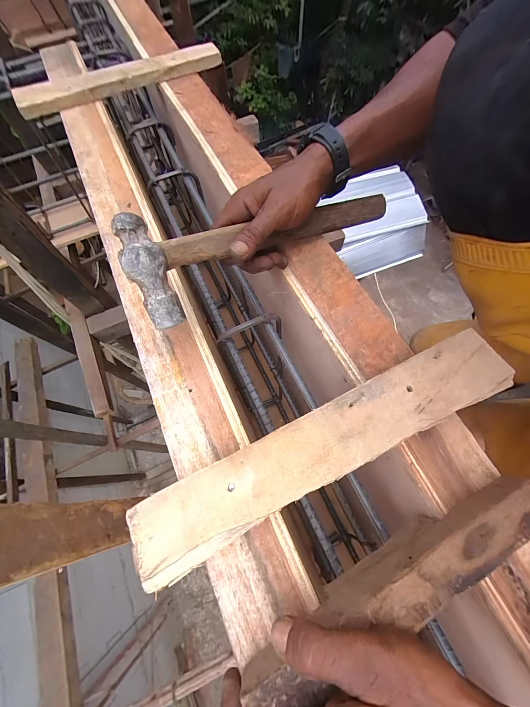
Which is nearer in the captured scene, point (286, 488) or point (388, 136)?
point (286, 488)

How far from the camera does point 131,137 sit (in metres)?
0.49

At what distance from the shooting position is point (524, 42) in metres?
0.16

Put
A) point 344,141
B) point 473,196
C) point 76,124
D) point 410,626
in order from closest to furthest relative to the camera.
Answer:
point 410,626, point 473,196, point 344,141, point 76,124

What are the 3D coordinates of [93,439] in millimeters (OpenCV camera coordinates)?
(-925, 463, 1510)

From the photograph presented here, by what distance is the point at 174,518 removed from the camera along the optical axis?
0.21 m

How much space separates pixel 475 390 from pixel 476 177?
16.9 cm

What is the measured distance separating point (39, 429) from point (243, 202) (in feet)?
4.50

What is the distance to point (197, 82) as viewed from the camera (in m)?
0.47

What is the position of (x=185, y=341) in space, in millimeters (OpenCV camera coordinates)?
(-83, -12, 292)

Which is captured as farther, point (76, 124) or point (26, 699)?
point (26, 699)

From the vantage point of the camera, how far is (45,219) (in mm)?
892

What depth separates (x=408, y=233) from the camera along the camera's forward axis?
2.19 meters

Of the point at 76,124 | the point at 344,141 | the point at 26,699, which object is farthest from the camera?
the point at 26,699

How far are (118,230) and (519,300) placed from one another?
0.39 meters

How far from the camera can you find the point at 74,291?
0.69 metres

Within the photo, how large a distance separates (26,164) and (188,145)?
2.220ft

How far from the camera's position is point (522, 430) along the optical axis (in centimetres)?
40.5

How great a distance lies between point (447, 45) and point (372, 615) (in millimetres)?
476

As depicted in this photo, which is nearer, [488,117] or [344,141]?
[488,117]

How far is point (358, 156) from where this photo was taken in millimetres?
286

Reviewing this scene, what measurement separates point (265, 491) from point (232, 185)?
377 millimetres

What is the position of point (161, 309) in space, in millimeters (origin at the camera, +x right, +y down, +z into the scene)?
(-92, -39, 247)
